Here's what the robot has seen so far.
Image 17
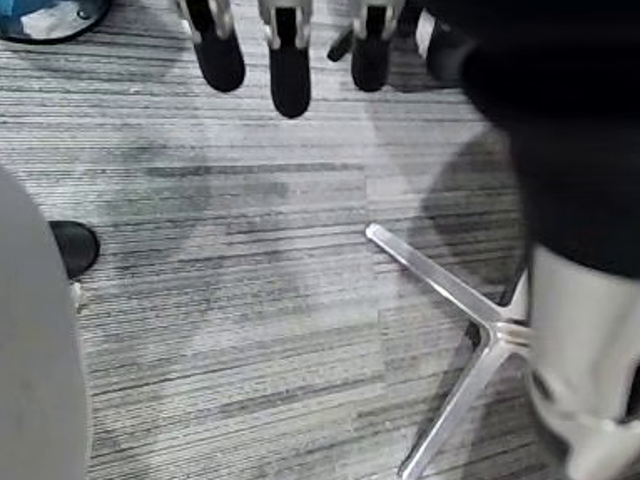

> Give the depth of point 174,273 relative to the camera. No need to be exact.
57 centimeters
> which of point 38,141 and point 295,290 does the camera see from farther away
point 295,290
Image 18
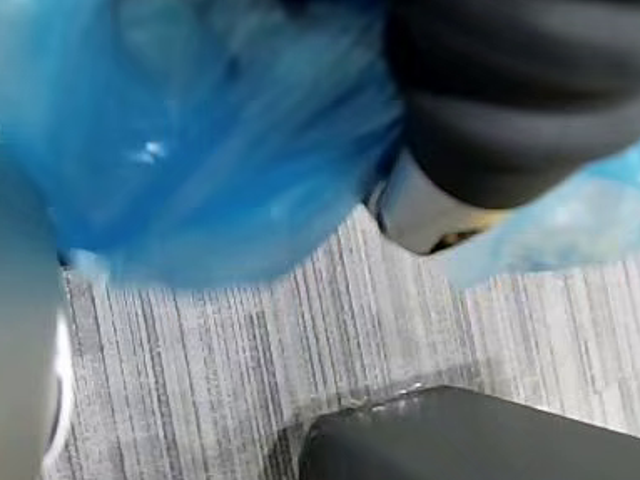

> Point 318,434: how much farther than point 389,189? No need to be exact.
52 centimeters
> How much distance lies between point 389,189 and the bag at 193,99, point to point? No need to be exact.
4 centimeters
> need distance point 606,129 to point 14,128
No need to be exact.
10 centimeters
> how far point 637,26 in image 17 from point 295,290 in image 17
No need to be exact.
59 centimeters
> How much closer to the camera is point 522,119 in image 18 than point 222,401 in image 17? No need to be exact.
53 centimeters
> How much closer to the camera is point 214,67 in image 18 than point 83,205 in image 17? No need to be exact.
46 centimeters
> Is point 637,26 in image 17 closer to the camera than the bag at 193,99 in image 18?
yes
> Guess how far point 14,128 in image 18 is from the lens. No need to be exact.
10 centimeters
